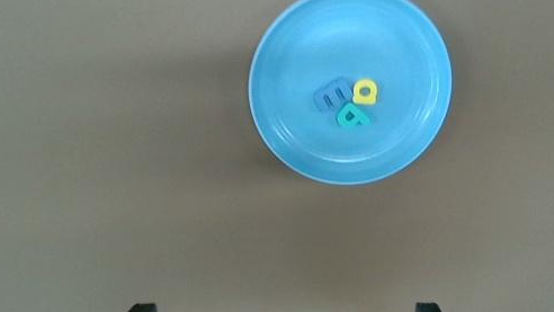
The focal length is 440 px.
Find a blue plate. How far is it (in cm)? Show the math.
Pixel: (346, 35)
Edge pixels: (249, 85), (450, 85)
Size in the image = 450 - 249 = 201 px
True size ≈ 19.6 cm
Depth = focal length * true size / size in the image = 440 * 19.6 / 201 = 42.9 cm
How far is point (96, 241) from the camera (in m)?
0.492
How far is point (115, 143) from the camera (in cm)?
45.2
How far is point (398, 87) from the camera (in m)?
0.443
